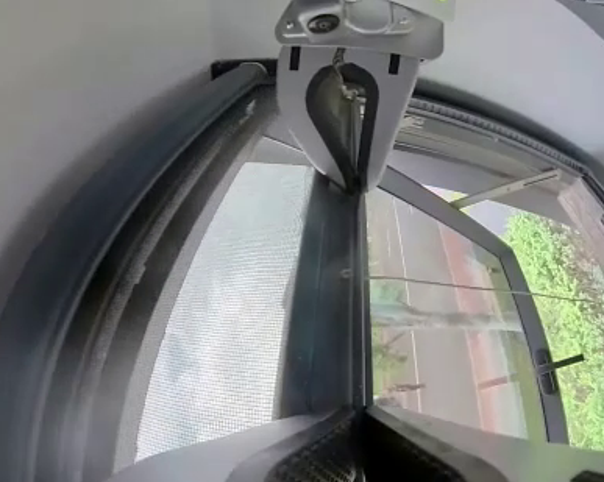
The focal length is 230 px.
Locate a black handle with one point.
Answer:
[551, 361]

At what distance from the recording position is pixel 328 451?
0.208 feet

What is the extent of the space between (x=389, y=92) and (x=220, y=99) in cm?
27.1

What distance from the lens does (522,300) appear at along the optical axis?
446 millimetres

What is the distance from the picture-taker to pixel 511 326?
0.40 meters

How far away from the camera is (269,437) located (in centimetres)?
6.3

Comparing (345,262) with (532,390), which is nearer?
(345,262)

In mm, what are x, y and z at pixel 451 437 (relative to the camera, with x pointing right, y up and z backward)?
(45, -61, -47)

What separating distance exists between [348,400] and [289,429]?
0.114 ft

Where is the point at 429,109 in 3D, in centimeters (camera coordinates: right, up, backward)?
(22.3, 25.9, -38.9)

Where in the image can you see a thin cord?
(483, 289)

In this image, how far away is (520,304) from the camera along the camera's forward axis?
1.439ft

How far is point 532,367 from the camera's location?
34.1 cm

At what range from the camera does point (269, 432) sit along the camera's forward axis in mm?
66

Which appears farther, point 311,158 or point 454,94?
point 454,94

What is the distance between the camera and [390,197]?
1.761 feet

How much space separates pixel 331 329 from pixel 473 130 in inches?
19.52

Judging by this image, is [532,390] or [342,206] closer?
[342,206]

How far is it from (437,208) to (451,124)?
0.700 feet
